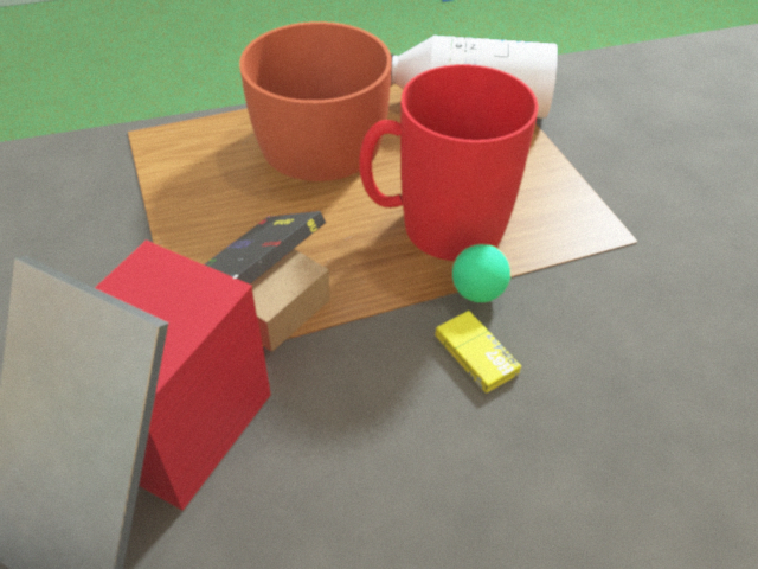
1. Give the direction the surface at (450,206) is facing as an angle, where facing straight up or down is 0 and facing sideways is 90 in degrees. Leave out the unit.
87
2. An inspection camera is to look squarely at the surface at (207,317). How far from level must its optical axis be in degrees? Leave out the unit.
90
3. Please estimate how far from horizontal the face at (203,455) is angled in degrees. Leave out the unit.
90
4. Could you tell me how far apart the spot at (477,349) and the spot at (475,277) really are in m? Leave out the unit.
0.05
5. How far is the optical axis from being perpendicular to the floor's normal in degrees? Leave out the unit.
48
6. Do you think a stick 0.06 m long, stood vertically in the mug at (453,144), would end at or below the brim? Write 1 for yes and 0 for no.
1
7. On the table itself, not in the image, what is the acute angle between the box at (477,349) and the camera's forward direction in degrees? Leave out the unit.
33
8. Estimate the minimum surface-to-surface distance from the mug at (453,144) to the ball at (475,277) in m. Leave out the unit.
0.01
